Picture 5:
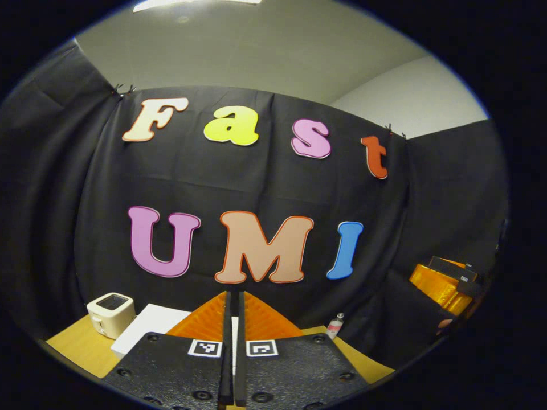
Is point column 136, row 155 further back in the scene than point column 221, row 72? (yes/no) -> No
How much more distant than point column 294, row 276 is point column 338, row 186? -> Close to 10.0 cm.
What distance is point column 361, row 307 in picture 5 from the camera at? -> Depth: 77.5 cm.
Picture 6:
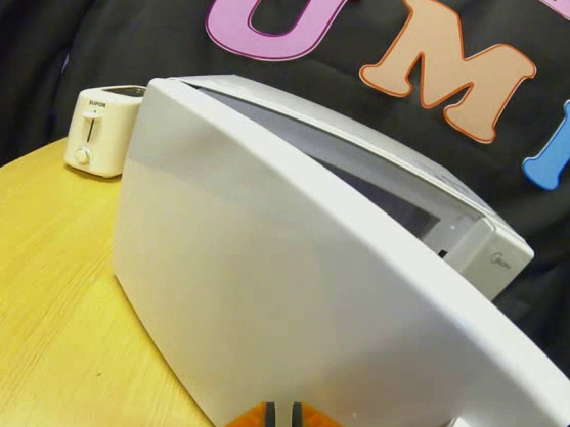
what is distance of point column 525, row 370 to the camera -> It's roughly 7.8 cm from the lens.
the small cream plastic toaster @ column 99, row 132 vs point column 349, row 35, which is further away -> It's point column 349, row 35.
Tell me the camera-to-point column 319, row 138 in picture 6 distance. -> 27.0 cm or so.
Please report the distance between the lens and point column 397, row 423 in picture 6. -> Estimated at 10.6 cm.
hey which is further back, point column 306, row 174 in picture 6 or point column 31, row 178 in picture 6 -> Point column 31, row 178 in picture 6, I'd say.
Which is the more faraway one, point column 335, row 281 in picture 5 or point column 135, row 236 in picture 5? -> Point column 335, row 281 in picture 5 is further.
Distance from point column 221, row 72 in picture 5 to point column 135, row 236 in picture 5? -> Looks like 198.3 cm.
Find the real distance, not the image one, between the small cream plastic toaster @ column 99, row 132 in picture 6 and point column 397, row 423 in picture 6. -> It comes to 56.5 cm.
